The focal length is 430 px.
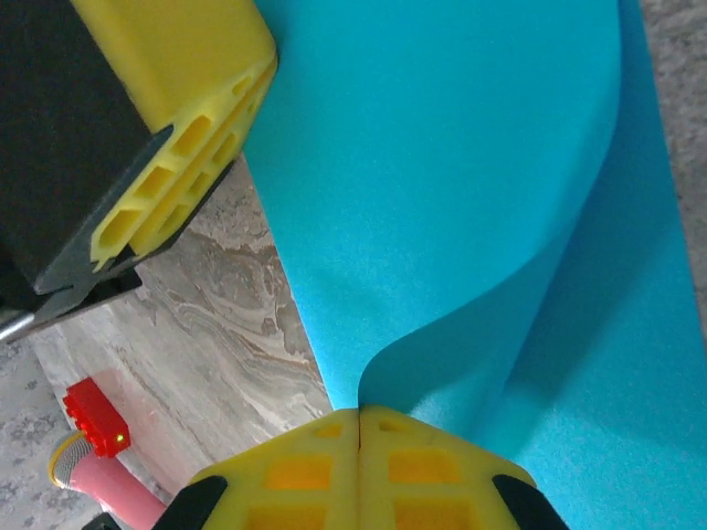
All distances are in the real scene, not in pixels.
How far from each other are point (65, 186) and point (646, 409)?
0.363ft

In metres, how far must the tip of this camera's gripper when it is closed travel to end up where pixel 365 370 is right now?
0.024

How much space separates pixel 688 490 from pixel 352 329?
0.078 meters

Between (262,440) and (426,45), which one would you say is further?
(262,440)

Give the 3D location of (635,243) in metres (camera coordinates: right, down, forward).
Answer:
(0.046, -0.004, 0.070)

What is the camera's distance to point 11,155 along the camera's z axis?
0.236ft

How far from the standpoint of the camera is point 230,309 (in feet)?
0.549

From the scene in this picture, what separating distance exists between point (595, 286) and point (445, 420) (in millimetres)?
51

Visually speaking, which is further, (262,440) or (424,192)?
(262,440)

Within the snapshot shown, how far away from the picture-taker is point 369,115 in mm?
93

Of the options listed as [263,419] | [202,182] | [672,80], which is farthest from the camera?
[263,419]

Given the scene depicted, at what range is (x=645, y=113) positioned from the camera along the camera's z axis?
6.4cm

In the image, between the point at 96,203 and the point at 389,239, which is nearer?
the point at 96,203

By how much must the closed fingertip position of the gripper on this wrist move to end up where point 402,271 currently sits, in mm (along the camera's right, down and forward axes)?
(10, -34, 10)

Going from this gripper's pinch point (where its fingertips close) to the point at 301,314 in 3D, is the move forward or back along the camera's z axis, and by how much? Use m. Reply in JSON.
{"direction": "forward", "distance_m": 0.041}

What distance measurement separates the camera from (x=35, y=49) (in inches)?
2.78

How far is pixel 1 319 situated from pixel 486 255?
3.67 inches

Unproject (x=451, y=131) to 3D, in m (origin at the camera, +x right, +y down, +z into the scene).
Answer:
(0.019, -0.026, 0.083)

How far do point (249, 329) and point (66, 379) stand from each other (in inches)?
15.64

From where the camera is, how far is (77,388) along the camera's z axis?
0.362 meters

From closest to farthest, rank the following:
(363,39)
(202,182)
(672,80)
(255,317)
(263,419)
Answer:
(672,80), (363,39), (202,182), (255,317), (263,419)

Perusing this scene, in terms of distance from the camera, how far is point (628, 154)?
0.219 feet

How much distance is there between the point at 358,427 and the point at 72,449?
413 millimetres

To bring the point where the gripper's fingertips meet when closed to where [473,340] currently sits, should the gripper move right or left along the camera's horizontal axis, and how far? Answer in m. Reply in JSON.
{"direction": "right", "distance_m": 0.026}

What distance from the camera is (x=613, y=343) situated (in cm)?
7.8

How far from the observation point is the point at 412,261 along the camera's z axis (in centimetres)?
10.0

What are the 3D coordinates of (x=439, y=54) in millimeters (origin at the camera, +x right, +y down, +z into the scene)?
(15, -39, 79)
